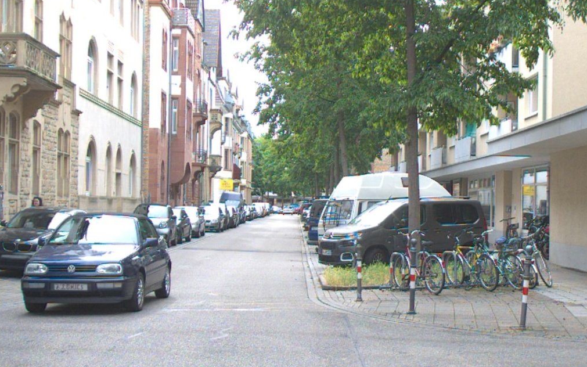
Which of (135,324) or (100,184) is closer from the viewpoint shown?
(135,324)

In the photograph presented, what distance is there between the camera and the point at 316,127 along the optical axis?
166 ft

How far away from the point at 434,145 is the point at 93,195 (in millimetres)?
26130

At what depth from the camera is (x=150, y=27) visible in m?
53.8

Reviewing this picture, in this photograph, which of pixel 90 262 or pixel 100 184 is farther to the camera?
pixel 100 184

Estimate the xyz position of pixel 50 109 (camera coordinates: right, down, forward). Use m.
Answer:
(-7.67, -2.22, 30.16)

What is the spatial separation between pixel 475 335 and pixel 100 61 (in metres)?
29.2

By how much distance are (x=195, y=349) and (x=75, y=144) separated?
82.2 ft

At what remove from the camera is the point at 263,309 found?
44.6ft

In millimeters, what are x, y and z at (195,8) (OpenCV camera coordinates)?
(-7166, -12319, 70033)

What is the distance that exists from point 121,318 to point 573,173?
14857 millimetres

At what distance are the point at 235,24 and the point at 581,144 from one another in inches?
368

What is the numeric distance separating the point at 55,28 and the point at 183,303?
722 inches

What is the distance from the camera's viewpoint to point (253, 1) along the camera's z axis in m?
20.1

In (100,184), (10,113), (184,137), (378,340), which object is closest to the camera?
(378,340)

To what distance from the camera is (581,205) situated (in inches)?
908

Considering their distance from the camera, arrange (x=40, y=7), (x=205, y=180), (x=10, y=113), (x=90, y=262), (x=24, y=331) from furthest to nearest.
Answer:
(x=205, y=180) → (x=40, y=7) → (x=10, y=113) → (x=90, y=262) → (x=24, y=331)

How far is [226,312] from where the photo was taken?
43.4 feet

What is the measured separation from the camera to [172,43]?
191 ft

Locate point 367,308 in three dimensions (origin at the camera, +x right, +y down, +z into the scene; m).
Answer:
(1.11, 1.79, 14.02)

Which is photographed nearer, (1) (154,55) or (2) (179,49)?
(1) (154,55)

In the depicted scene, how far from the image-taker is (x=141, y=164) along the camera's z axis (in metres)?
47.9

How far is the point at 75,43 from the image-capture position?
1320 inches
